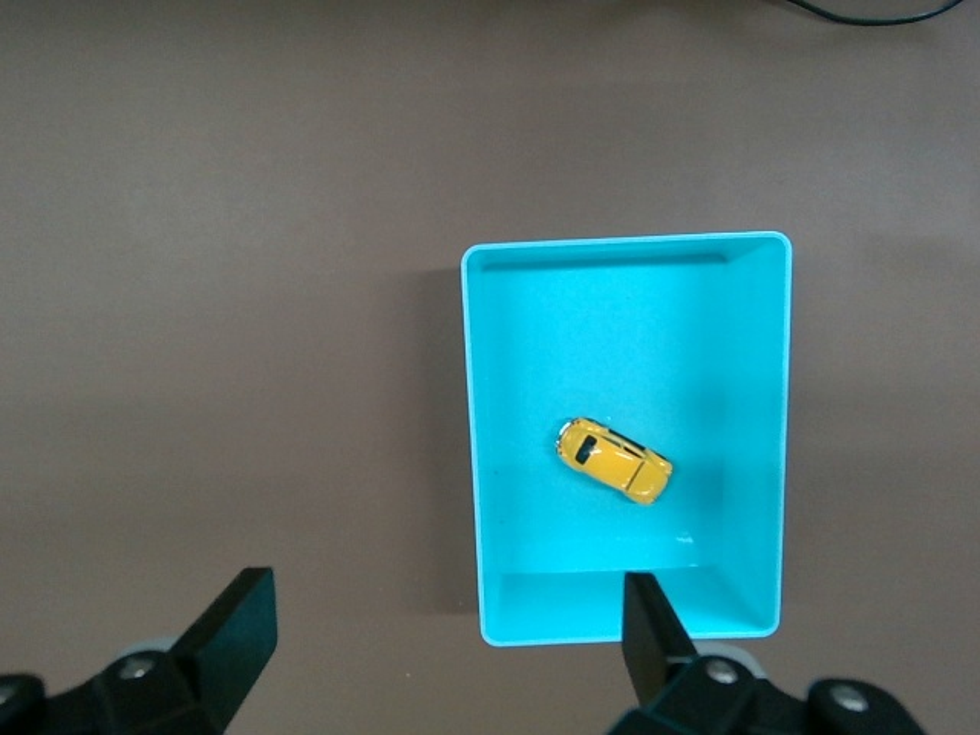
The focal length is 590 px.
(1) How far must the end effector move forward until its tips are level with the yellow beetle car at (593,450) in mm? Digits only.
Solution: 354
(2) Tell me how to nudge the arm so it's aiming right at the turquoise bin at (654,337). Use mm. Digits only. Positive means left and down.
Solution: (-161, -45)
(3) Relative to my gripper, is the yellow beetle car at (593,450) on the left or the right?
Solution: right
